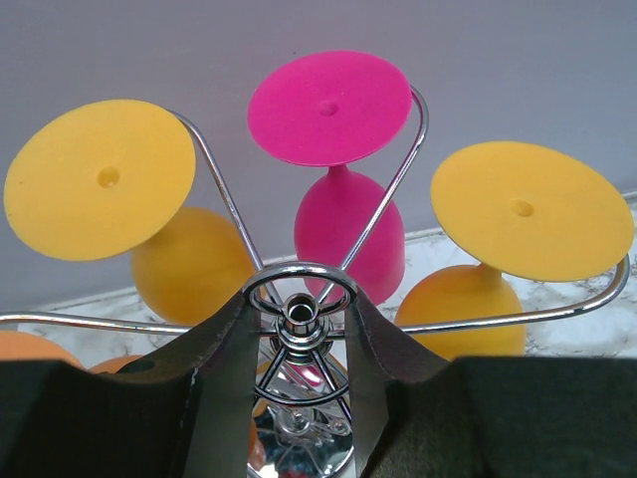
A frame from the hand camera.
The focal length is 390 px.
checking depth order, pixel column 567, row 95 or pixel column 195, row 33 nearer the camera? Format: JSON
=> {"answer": "pixel column 195, row 33"}
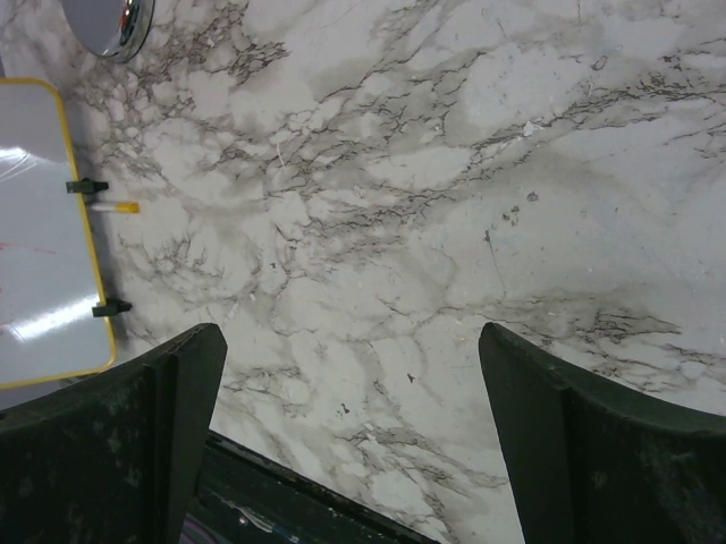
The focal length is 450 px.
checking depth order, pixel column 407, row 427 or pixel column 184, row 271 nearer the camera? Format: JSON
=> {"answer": "pixel column 407, row 427"}
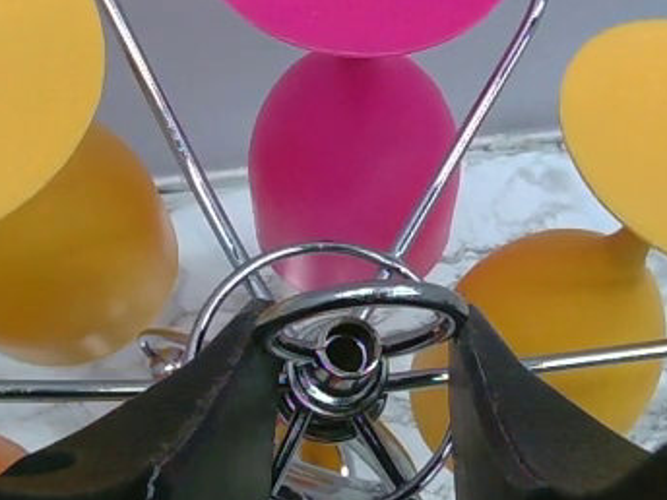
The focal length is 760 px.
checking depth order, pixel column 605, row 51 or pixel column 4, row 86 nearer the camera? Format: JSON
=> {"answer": "pixel column 4, row 86"}
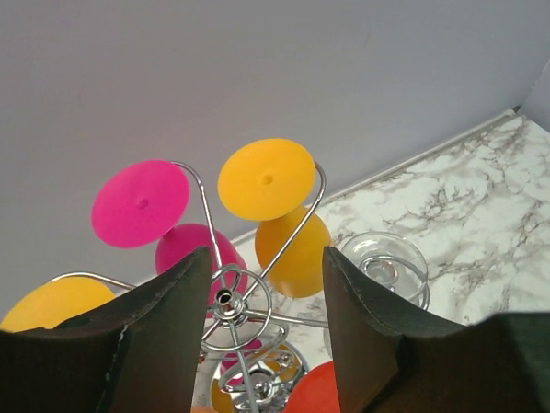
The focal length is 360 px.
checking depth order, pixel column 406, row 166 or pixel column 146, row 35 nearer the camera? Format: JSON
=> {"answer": "pixel column 146, row 35"}
